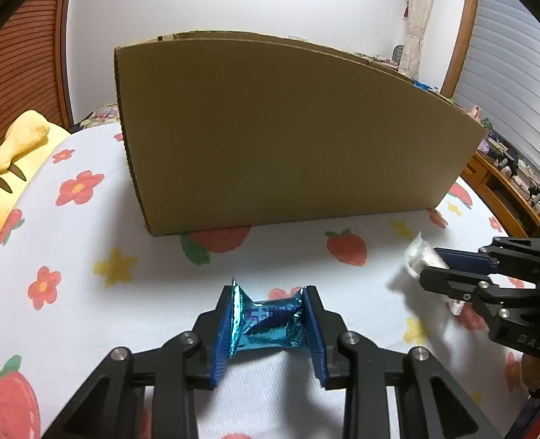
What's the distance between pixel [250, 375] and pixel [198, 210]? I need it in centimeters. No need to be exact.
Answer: 10 cm
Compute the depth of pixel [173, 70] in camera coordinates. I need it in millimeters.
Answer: 78 mm
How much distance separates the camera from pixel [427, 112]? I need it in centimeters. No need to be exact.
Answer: 12 cm
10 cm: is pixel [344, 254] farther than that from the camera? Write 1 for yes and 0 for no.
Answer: 1
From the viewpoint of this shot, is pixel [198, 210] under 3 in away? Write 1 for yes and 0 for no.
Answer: 0
